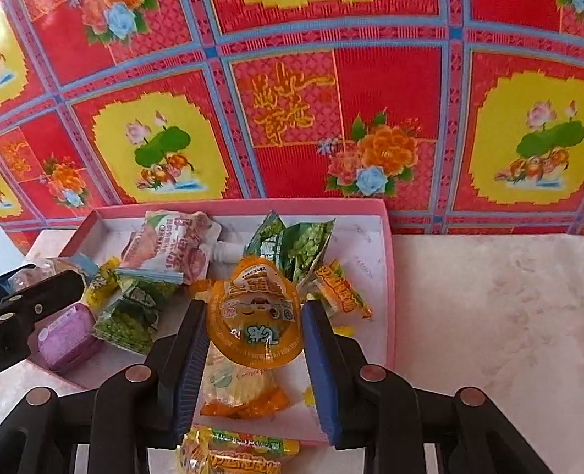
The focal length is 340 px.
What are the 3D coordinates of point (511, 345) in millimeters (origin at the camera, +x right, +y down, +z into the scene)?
(144, 71, 179)

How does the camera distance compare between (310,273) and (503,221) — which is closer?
(310,273)

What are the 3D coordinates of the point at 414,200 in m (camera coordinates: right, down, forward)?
(0.094, -0.027, 0.247)

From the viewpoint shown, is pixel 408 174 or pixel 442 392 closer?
pixel 442 392

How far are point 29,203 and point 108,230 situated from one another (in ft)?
0.439

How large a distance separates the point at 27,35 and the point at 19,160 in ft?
0.500

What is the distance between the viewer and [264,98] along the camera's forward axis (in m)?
0.206

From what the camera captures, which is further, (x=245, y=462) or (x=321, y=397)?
(x=245, y=462)

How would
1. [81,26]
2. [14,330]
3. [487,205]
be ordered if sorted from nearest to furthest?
[14,330] → [81,26] → [487,205]

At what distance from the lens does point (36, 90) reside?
0.210 metres

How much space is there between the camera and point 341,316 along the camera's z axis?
0.209 metres

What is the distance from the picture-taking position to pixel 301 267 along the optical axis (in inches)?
8.88

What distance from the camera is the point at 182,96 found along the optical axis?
0.690 feet

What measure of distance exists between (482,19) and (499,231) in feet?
0.578

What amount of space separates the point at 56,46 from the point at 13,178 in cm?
20.2

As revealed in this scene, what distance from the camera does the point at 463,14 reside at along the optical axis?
0.140m

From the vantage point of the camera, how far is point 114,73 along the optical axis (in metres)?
0.199

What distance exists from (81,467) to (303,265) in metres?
0.214

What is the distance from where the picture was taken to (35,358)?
8.37 inches

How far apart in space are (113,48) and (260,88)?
11.0 cm

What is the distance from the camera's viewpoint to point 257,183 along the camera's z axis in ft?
0.855

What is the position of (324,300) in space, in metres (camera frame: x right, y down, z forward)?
(0.020, 0.039, 0.209)

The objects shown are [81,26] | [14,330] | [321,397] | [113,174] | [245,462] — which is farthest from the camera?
[113,174]
